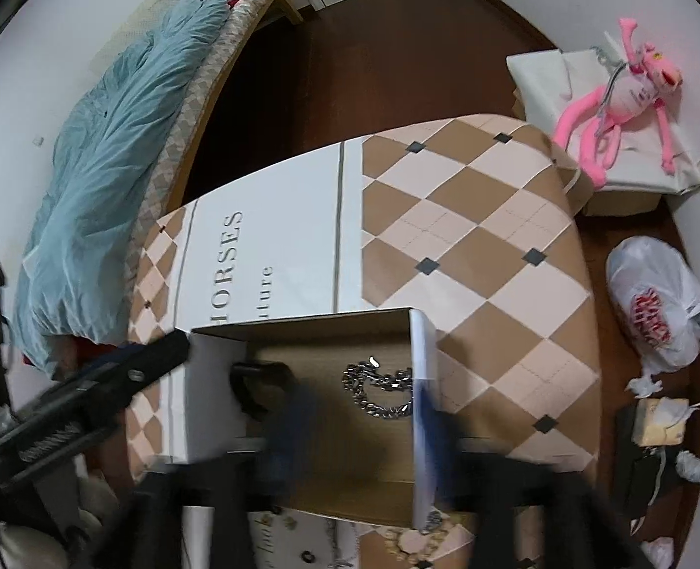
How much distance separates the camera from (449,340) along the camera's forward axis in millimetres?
205

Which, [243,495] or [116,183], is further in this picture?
[116,183]

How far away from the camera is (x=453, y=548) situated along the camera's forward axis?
152mm

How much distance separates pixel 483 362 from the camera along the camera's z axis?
19.0 cm

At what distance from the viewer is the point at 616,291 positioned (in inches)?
16.74

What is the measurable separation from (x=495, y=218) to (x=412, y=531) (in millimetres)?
252

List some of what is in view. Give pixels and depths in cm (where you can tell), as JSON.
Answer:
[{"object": "open cardboard box", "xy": [423, 349], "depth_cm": 14.1}, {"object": "black watch", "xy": [256, 384], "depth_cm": 25.4}, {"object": "silver chain", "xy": [376, 394]}, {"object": "blue duvet", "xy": [103, 172]}, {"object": "pink plush toy", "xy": [625, 94]}, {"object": "plastic bag", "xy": [654, 305]}]

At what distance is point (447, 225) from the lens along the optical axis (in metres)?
0.228

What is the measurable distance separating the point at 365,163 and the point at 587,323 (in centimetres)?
23.7

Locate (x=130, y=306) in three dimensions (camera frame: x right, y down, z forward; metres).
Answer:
(-0.390, 0.030, 0.433)

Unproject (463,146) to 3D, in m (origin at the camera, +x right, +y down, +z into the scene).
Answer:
(0.101, -0.128, 0.242)

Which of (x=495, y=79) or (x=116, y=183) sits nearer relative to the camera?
(x=116, y=183)

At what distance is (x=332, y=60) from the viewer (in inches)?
44.22

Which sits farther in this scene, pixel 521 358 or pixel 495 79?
pixel 495 79

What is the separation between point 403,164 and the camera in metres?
0.261

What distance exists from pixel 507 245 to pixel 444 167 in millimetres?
89

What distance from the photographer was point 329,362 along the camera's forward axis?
0.767ft

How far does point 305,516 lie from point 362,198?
0.288 metres
